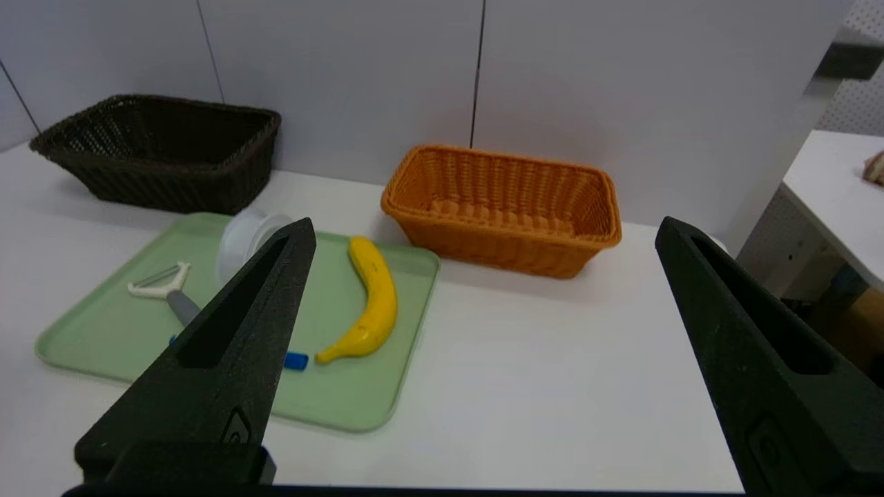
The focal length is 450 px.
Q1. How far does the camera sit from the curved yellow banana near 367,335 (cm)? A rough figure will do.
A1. About 45 cm.

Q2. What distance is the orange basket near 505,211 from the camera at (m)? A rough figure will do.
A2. About 0.69 m.

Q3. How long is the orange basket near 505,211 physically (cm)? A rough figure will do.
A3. About 29 cm.

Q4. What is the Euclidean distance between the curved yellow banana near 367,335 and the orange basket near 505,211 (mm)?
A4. About 329 mm.

